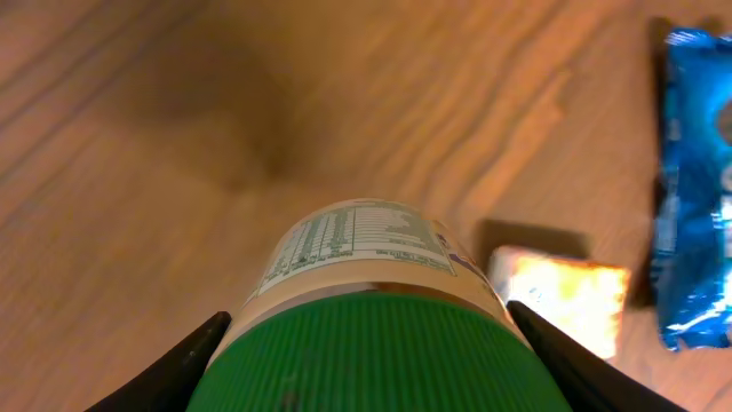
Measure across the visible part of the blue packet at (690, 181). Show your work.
Actual size: about 19.9 cm
Edge pixels: (690, 28), (690, 348)
Size in pixels = 348 - 28 = 320 px
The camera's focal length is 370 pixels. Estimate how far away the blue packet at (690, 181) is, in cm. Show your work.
Distance from the camera = focal length * actual size / size in pixels = 370 * 19.9 / 320 = 23.0 cm
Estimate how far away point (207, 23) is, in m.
0.189
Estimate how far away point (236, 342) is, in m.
0.063
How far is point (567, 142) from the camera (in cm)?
22.9
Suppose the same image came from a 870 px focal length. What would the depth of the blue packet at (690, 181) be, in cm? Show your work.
Distance from the camera = focal length * actual size / size in pixels = 870 * 19.9 / 320 = 54.1 cm
